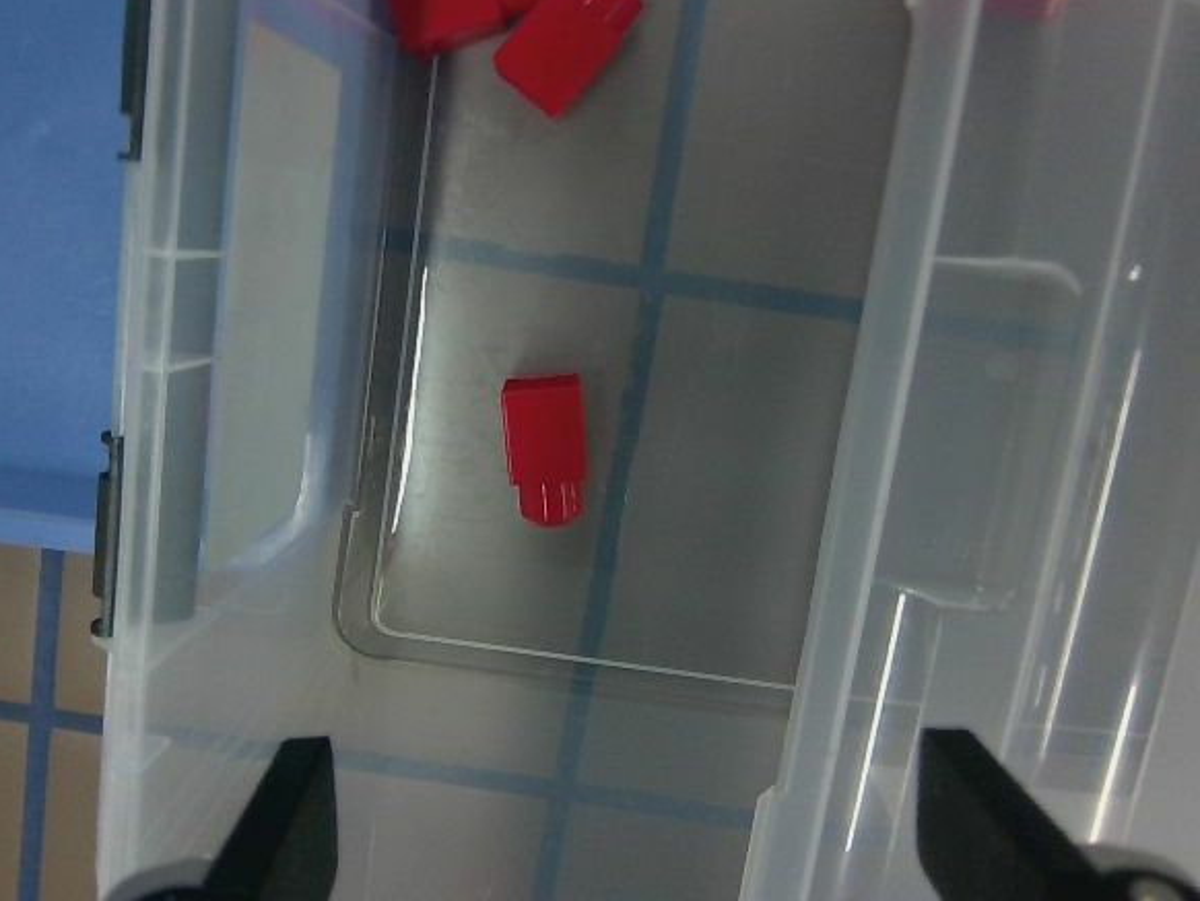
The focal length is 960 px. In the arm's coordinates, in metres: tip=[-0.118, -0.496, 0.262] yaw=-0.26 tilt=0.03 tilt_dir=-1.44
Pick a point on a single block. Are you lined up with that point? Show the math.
Single block: at (545, 448)
Spot straight below the gripper: (574, 478)
Error right in the picture ~ -0.010 m
Error up in the picture ~ 0.012 m
Picture right, in the arm's axes = (cos(yaw), sin(yaw)) = (cos(-0.26), sin(-0.26)) = (0.966, -0.257)
Picture up, in the arm's axes = (-sin(yaw), cos(yaw)) = (0.257, 0.966)
Move = error right * picture right + error up * picture up = -0.010 * (0.966, -0.257) + 0.012 * (0.257, 0.966) = (-0.007, 0.014) m
Target = tip + move = (-0.118, -0.496) + (-0.007, 0.014) = (-0.125, -0.482) m
Distance to move = sqrt((-0.007)**2 + 0.014**2) = 0.016 m
Lined up (within 0.02 m)? 0.016 < 0.02, so yes
